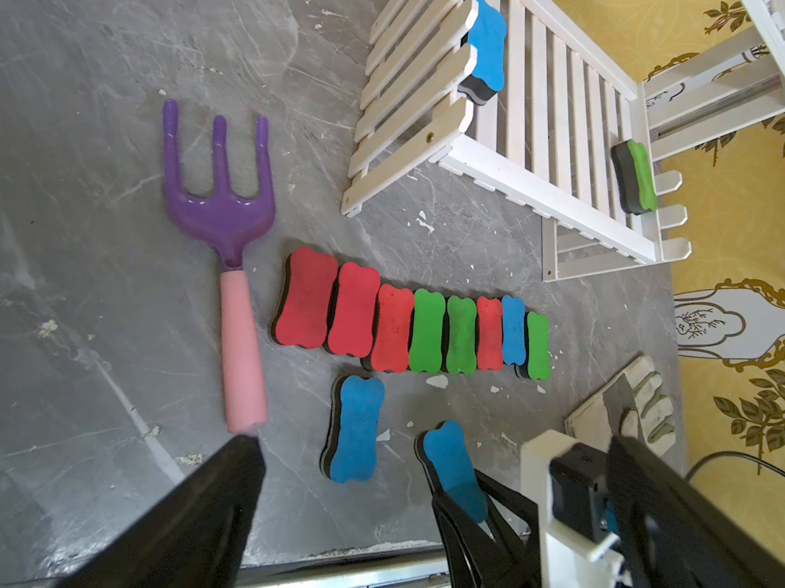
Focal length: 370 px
How long is a straight line from the fingertips to the blue eraser at <515, 356>? Use cm. Digits only.
=> 33.2
What's the straight-line gap from fingertip to the purple plastic garden fork? Use cm. Digits only.
=> 24.2
